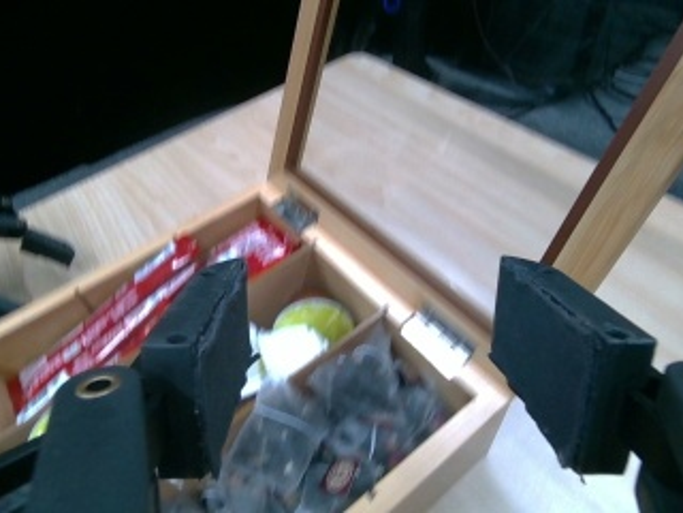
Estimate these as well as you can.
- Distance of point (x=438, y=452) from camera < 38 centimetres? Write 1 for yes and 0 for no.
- 1
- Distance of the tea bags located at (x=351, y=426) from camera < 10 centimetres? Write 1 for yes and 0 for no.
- 0
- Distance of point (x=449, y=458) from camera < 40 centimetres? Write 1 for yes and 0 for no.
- 1
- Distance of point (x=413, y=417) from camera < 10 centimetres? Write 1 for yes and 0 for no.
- 0
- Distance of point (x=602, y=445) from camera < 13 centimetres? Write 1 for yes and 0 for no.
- 1
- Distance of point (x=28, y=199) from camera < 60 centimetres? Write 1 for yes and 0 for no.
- 0
